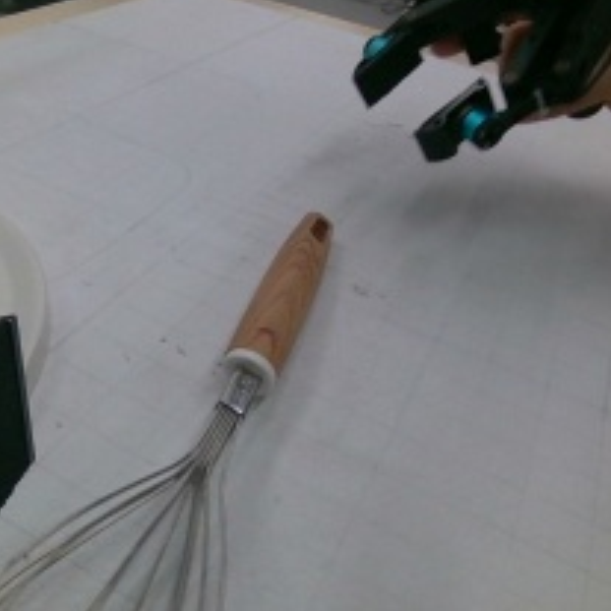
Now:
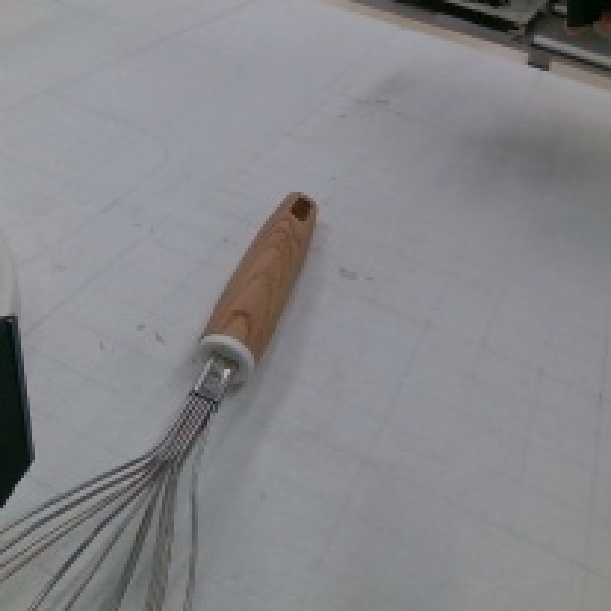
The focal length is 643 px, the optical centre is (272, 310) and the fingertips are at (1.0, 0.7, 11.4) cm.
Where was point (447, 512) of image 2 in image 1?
[453, 517]
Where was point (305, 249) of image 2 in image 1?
[322, 268]
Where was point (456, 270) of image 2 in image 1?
[465, 288]
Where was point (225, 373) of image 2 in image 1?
[250, 385]
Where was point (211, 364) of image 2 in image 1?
[236, 377]
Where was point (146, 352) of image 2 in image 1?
[168, 364]
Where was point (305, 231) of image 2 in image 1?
[323, 251]
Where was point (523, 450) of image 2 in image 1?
[528, 459]
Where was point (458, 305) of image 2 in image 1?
[467, 321]
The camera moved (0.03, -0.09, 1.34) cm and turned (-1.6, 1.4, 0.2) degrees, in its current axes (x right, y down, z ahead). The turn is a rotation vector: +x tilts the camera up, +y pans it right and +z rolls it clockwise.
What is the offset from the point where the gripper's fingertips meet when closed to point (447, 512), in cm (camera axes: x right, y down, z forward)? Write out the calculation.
Same point in image 1: (453, 517)
Lens distortion: small, but there's too little parallax to triangulate reliably
Depth ≈ 19.9 cm
Right of the camera = (x − centre x) × depth / focal length = (447 − 272) × 19.9 / 643 = 5.4 cm
Down from the camera = (y − centre y) × depth / focal length = (512 − 310) × 19.9 / 643 = 6.3 cm
From the fingertips = (right, down, depth) − fingertips = (5.4, 6.3, 19.9) − (1.0, 0.7, 11.4) = (4.4, 5.6, 8.5) cm
Between the fingers? no
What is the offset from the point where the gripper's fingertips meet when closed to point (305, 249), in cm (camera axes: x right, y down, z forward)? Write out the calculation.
Same point in image 1: (322, 268)
Lens distortion: small
Without the rotation = (322, 268) rotated by (1.6, -1.4, -0.2) degrees = (306, 250)
Disparity in x = 306 − 305 = 1 px, too small to triangulate
Depth ≈ 27.7 cm
Right of the camera = (x − centre x) × depth / focal length = (305 − 272) × 27.7 / 643 = 1.4 cm
Down from the camera = (y − centre y) × depth / focal length = (249 − 310) × 27.7 / 643 = -2.6 cm
From the fingertips = (right, down, depth) − fingertips = (1.4, -2.6, 27.7) − (1.0, 0.7, 11.4) = (0.4, -3.3, 16.3) cm
Between the fingers? no
